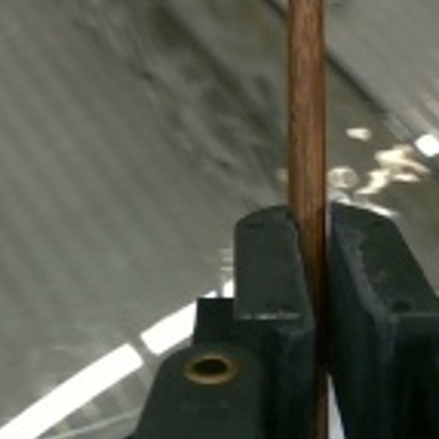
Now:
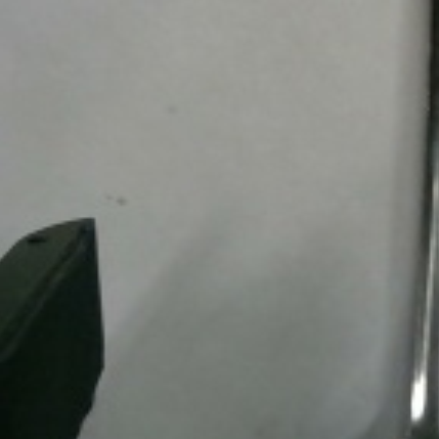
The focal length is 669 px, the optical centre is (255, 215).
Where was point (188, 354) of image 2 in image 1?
out of view
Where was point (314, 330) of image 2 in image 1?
out of view
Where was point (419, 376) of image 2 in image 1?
out of view
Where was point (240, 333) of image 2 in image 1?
out of view
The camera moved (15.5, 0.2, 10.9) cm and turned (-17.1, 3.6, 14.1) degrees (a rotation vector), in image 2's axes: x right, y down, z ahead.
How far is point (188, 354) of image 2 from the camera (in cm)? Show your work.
In image 1: out of view, so can't triangulate
Depth by eye ~ 13.0 cm
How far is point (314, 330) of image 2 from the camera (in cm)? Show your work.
In image 1: out of view, so can't triangulate
Depth by eye ~ 13.2 cm
